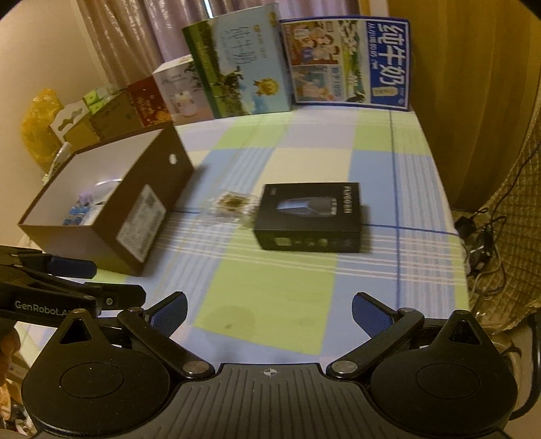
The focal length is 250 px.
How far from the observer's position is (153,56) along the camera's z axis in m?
1.216

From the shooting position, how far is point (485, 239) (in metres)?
0.468

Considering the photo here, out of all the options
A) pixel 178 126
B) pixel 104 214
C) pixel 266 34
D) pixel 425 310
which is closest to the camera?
pixel 425 310

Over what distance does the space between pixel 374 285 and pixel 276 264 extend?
0.119 metres

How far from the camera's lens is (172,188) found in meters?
0.408

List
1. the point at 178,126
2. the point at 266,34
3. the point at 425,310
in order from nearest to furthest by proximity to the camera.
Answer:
the point at 425,310 → the point at 266,34 → the point at 178,126

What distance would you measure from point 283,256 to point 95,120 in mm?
1264

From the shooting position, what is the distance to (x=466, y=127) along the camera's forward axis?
0.518 m

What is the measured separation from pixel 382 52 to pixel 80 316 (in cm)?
59.5

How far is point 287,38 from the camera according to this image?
430mm

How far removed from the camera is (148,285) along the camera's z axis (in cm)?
32.3

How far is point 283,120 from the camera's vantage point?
0.529 m

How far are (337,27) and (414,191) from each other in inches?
14.60

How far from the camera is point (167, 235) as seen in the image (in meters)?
0.378

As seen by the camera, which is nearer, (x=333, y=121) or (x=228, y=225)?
(x=228, y=225)

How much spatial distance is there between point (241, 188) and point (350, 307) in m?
0.255

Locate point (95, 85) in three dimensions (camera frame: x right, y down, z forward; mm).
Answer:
(-1386, -1179, 1399)

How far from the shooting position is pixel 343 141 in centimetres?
43.5

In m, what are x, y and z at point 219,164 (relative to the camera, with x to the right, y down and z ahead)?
(-0.096, -0.133, 0.466)

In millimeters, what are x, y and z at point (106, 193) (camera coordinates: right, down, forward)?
(-377, -93, 493)

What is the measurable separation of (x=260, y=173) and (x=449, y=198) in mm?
721

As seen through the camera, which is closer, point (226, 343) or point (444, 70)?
point (226, 343)

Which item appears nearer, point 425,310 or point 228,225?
point 425,310
